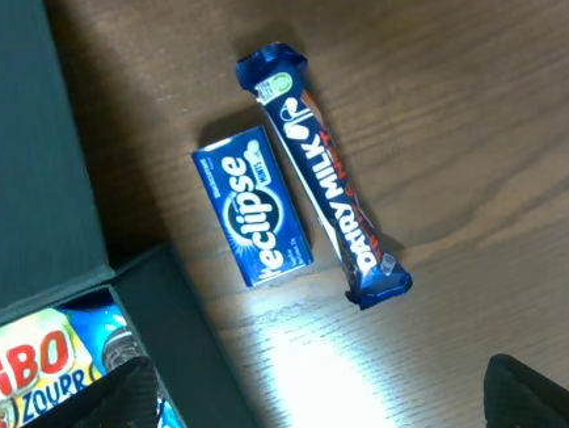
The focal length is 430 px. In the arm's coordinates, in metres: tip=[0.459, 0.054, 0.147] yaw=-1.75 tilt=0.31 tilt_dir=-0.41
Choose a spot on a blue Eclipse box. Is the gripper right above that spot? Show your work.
Blue Eclipse box: pixel (236, 164)
Going straight down, the gripper lands at: (299, 266)
Offset right in the picture ~ -0.032 m
Offset up in the picture ~ 0.053 m
Picture right, in the arm's axes = (cos(yaw), sin(yaw)) = (cos(-1.75), sin(-1.75)) = (-0.178, -0.984)
Picture up, in the arm's axes = (-sin(yaw), cos(yaw)) = (0.984, -0.178)
Move = offset right * picture right + offset up * picture up = -0.032 * (-0.178, -0.984) + 0.053 * (0.984, -0.178) = (0.058, 0.022) m
New position = tip + move = (0.459, 0.054) + (0.058, 0.022) = (0.517, 0.076) m
Distance to move = sqrt(0.058**2 + 0.022**2) = 0.062 m
Lined up (within 0.02 m)? 0.062 >= 0.02, so no
